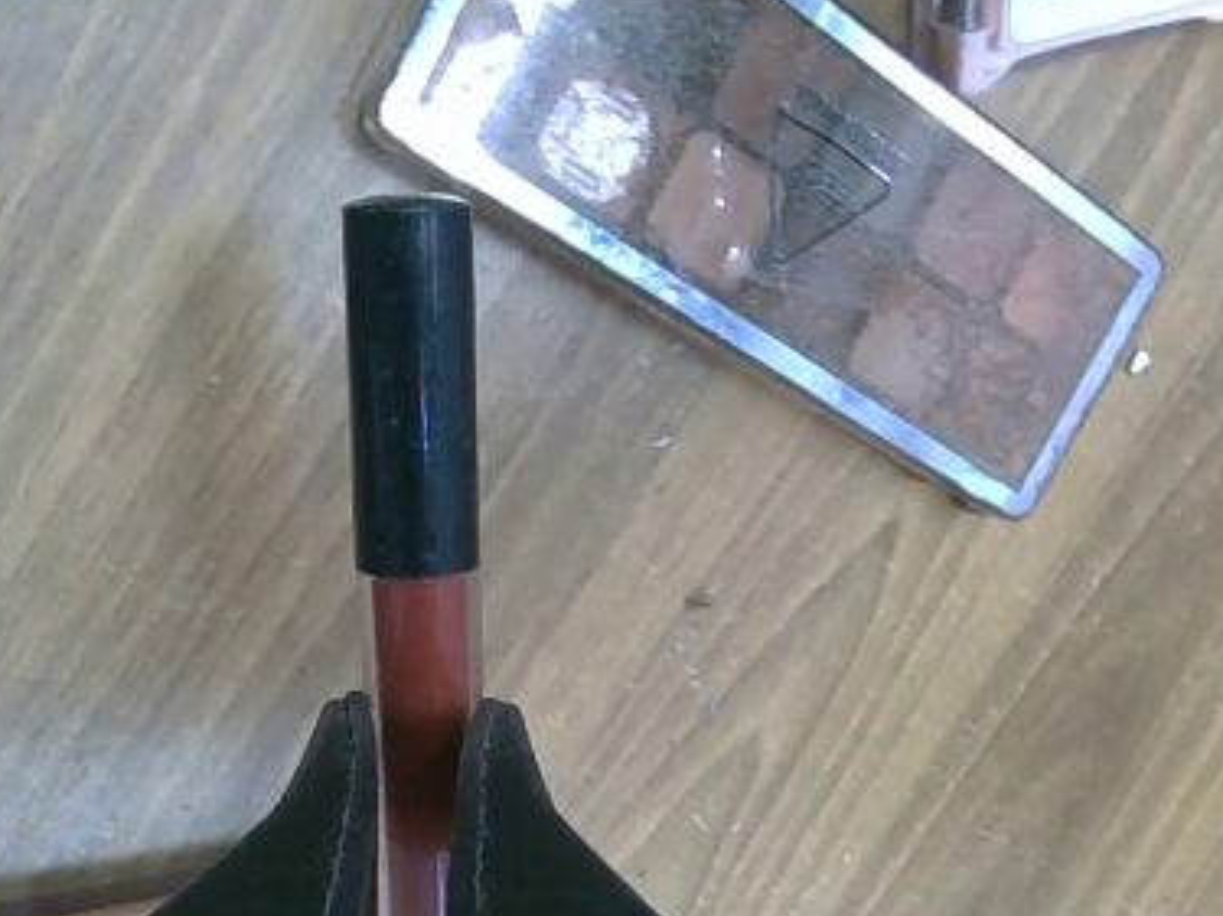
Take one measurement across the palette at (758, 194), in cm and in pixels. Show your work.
True size ~ 5.1 cm
Opposite edges: (680, 321), (863, 28)
Apparent size = sqrt((863 - 680)**2 + (321 - 28)**2) = 345 px
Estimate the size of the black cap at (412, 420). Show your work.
True size ~ 3.8 cm
Opposite edges: (406, 196), (417, 574)
Apparent size = sqrt((417 - 406)**2 + (574 - 196)**2) = 378 px
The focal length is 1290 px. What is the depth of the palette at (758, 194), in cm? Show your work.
Depth = focal length * true size / apparent size = 1290 * 5.1 / 345 = 19.1 cm
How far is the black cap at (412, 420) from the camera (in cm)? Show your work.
Depth = focal length * true size / apparent size = 1290 * 3.8 / 378 = 13.0 cm
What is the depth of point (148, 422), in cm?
18.3
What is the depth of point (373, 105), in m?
0.17
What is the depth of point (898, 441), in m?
0.21
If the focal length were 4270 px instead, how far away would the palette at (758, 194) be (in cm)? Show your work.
Depth = focal length * true size / apparent size = 4270 * 5.1 / 345 = 63.1 cm
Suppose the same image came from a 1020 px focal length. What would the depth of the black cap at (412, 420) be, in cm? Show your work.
Depth = focal length * true size / apparent size = 1020 * 3.8 / 378 = 10.3 cm
